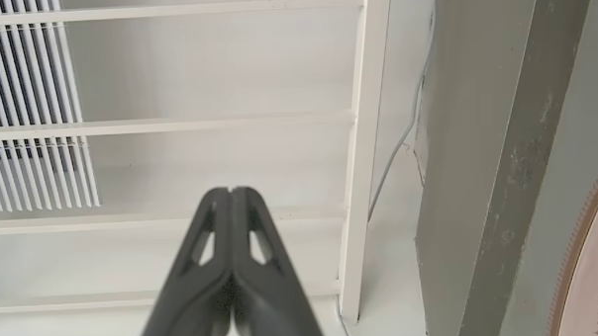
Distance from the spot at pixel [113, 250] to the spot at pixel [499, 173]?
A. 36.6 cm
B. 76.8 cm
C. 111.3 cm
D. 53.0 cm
B
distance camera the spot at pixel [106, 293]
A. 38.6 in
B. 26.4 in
A
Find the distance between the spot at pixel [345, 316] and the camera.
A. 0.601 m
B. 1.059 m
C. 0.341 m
B
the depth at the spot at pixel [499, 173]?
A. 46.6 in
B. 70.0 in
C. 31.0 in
C
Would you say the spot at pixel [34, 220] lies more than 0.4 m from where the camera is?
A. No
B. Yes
B
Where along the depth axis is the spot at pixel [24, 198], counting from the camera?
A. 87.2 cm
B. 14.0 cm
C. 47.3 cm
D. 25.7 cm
A
